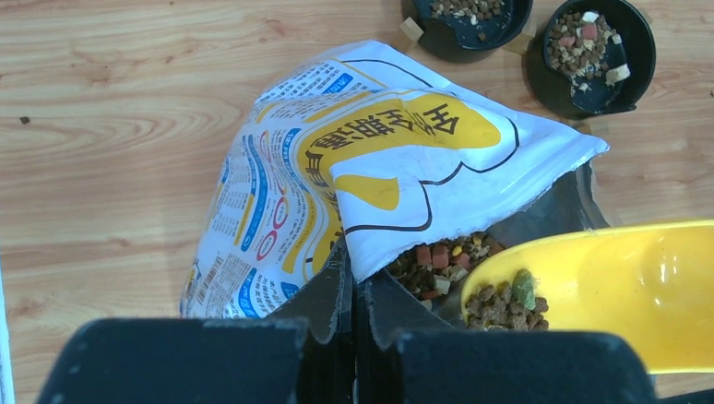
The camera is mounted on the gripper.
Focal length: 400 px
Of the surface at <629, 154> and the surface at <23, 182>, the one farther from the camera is the surface at <629, 154>.
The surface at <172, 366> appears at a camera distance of 3 centimetres.
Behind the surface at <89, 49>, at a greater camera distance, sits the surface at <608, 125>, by 7 centimetres.
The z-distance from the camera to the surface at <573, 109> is 41 centimetres.
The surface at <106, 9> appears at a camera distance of 40 centimetres.
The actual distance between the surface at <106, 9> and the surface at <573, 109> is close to 49 centimetres.
